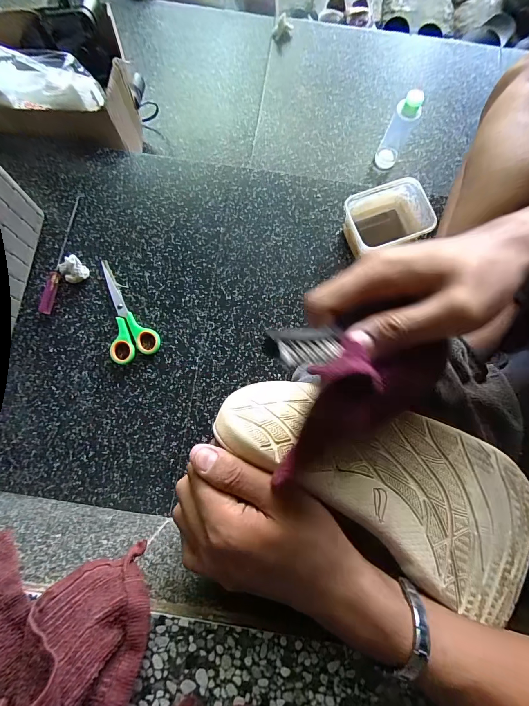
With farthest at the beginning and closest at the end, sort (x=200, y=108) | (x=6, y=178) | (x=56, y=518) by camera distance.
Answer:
1. (x=200, y=108)
2. (x=6, y=178)
3. (x=56, y=518)

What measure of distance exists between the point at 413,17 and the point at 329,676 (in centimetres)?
141.9

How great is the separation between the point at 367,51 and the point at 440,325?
83.8 centimetres

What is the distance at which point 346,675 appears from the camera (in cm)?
22.9

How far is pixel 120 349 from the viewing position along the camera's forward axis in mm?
445

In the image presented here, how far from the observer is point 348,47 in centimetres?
71.6

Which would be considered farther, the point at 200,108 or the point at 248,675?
the point at 200,108

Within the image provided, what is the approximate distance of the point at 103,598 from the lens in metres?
0.233

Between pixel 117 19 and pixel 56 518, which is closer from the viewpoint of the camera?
pixel 56 518

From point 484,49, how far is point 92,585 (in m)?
1.143

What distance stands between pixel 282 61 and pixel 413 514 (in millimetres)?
897

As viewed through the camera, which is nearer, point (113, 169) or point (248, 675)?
point (248, 675)

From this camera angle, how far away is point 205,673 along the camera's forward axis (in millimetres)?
228

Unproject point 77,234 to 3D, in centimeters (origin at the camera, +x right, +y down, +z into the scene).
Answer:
(-26.9, -17.0, 47.3)

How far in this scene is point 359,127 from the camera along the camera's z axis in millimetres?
688

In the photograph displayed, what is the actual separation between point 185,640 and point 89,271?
43.6 centimetres

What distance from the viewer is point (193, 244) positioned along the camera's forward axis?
18.62 inches

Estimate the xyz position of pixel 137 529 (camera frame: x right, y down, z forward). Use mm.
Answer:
(-140, 194, 360)

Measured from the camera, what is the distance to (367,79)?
702 millimetres

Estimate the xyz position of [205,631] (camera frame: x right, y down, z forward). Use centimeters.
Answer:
(-4.2, 19.8, 23.2)

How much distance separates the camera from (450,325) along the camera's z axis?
0.579 ft

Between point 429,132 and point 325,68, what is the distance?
0.264 metres

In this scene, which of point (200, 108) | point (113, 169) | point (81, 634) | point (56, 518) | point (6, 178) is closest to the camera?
point (81, 634)
